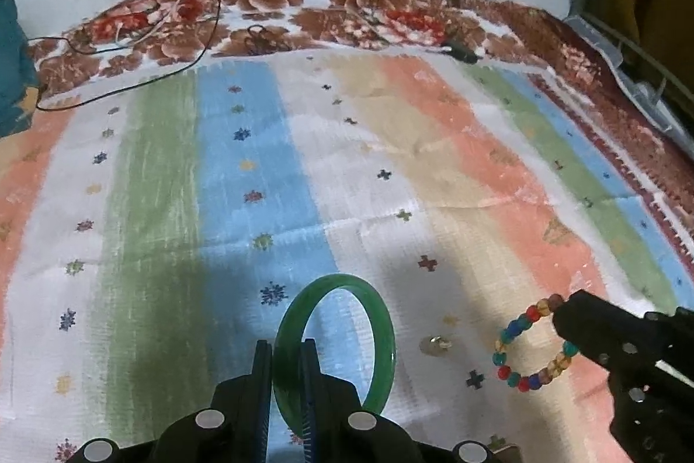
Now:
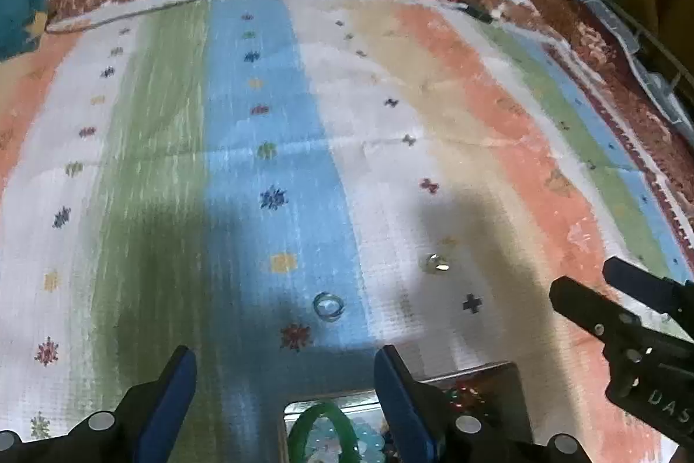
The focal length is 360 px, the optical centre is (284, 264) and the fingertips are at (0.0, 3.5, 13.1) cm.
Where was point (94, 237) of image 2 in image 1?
[102, 341]
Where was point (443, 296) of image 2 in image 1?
[446, 376]
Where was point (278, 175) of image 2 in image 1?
[276, 268]
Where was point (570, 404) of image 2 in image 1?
[576, 459]
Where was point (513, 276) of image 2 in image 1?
[515, 344]
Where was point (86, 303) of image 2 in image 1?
[99, 408]
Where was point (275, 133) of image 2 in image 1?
[270, 222]
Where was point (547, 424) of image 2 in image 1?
out of view
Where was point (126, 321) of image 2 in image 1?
[140, 428]
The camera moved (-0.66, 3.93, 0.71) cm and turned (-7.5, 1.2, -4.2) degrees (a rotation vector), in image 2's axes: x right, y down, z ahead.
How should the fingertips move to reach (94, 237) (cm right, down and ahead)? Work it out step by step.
In image 1: (102, 341)
Lens distortion: too large to triangulate
Depth by eye ≈ 26.5 cm
Right of the camera ≈ -15.5 cm
Down from the camera ≈ -2.2 cm
From the fingertips = (right, down, depth) - fingertips = (-15.5, -2.2, 26.5) - (0.0, 3.5, 13.1) = (-15.5, -5.7, 13.4) cm
Between the fingers? no
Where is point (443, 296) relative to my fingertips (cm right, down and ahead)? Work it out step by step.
In image 1: (446, 376)
Lens distortion: too large to triangulate
Depth by eye ≈ 26.1 cm
Right of the camera ≈ 12.4 cm
Down from the camera ≈ 2.4 cm
From the fingertips = (right, down, depth) - fingertips = (12.4, 2.4, 26.1) - (0.0, 3.5, 13.1) = (12.4, -1.1, 13.0) cm
Between the fingers? no
